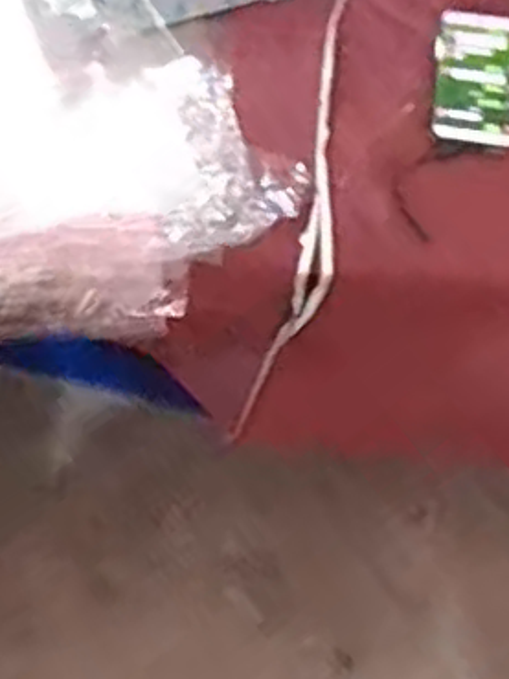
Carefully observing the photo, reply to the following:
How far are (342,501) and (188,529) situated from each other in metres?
0.219

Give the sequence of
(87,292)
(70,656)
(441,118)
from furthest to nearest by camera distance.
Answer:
1. (70,656)
2. (441,118)
3. (87,292)

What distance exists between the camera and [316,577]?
4.993 feet

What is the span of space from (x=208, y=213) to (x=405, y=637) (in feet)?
2.565

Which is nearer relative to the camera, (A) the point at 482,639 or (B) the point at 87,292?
(B) the point at 87,292

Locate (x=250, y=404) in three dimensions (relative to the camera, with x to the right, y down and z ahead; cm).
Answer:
(-0.5, 6.3, 107.0)

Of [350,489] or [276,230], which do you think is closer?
[276,230]

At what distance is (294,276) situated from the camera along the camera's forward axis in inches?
36.67

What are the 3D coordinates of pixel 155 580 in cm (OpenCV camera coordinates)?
(-14.1, 33.8, 154.5)

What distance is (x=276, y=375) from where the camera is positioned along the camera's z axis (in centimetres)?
107.6

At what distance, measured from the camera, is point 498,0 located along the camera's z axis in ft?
3.594

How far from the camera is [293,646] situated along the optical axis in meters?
1.510

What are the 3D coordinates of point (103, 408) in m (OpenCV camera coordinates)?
(-0.219, 0.099, 1.561)

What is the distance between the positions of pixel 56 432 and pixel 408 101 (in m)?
0.764

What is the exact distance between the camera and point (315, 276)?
93.3 cm

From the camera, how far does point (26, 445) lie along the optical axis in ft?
5.065

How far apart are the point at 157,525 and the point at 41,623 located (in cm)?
21.1

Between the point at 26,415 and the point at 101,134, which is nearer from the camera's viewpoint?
the point at 101,134

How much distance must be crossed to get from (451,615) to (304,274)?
31.89 inches

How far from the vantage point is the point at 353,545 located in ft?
5.015

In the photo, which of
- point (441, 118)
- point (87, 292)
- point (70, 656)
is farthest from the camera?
point (70, 656)

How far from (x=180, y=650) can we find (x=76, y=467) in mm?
289

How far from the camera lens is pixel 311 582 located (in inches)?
59.98
